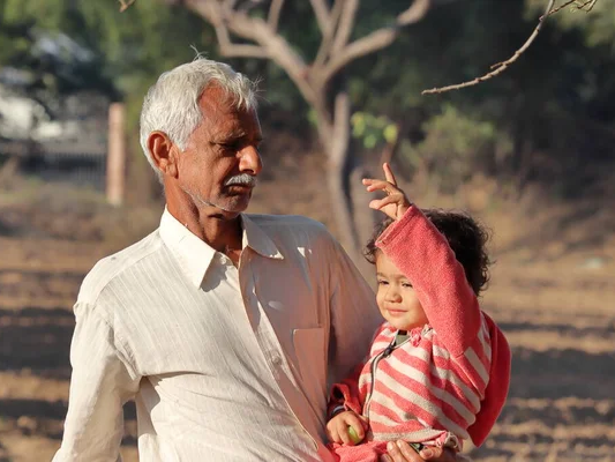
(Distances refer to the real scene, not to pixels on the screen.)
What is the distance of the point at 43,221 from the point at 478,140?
23.6 feet

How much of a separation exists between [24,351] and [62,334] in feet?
4.88

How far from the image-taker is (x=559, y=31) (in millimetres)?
30500

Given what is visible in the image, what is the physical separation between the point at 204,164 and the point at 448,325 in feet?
2.36

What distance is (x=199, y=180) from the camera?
15.1 ft

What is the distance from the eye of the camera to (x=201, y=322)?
4497 millimetres

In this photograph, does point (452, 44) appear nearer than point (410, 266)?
No

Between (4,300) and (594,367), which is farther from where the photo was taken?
(4,300)

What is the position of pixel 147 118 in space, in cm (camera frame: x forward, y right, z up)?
(478, -39, 28)

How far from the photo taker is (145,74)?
3009 centimetres

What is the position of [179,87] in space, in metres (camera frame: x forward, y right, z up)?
(4.61, -0.30, 0.34)

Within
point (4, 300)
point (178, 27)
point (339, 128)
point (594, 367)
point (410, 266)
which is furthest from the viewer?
point (178, 27)

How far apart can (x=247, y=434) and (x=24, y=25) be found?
95.6ft

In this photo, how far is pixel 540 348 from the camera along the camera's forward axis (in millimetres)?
18611

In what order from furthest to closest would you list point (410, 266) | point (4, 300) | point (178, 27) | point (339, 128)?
point (178, 27) → point (4, 300) → point (339, 128) → point (410, 266)

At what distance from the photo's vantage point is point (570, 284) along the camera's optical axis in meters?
25.9

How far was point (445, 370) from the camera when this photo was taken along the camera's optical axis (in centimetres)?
443

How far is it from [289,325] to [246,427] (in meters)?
0.31

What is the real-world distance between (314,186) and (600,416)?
18.2 m

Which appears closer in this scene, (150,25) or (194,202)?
(194,202)

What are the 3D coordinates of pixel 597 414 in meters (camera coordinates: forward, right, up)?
(14.51, 2.16, -1.37)

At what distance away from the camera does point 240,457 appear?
4.44m

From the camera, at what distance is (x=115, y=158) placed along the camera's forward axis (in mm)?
32446
